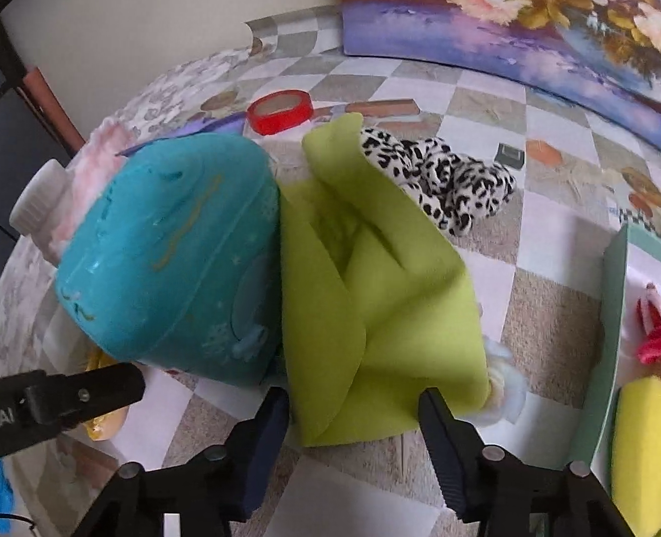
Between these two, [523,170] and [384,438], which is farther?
[523,170]

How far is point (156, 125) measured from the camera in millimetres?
327

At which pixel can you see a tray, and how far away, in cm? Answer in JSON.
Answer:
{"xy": [613, 311], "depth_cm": 9.4}

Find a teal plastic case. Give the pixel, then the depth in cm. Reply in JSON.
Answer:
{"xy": [170, 255], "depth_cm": 7.2}

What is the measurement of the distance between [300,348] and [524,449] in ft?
0.348

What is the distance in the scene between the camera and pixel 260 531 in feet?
0.323

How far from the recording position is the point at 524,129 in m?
0.192

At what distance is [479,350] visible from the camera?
4.22 inches

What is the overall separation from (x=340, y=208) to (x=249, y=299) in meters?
0.068

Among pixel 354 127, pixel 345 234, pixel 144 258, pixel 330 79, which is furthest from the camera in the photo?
pixel 330 79

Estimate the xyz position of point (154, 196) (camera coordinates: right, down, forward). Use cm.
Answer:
(-5.4, -2.4, 8.2)

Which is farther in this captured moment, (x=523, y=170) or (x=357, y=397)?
(x=523, y=170)

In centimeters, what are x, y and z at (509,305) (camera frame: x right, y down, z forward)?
(8.6, 1.6, 13.0)

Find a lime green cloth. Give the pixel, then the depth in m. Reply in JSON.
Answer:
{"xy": [376, 306], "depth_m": 0.125}

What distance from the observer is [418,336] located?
11.1cm

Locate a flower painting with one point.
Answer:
[571,25]

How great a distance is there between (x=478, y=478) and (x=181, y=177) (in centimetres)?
11.8

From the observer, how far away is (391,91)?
0.797 feet

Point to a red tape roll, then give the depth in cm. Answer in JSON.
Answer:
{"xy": [280, 110], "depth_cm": 23.5}

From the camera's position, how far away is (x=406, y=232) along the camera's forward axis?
11.6 centimetres

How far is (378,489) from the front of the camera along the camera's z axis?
0.335 feet

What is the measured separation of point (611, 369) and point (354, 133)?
143 mm
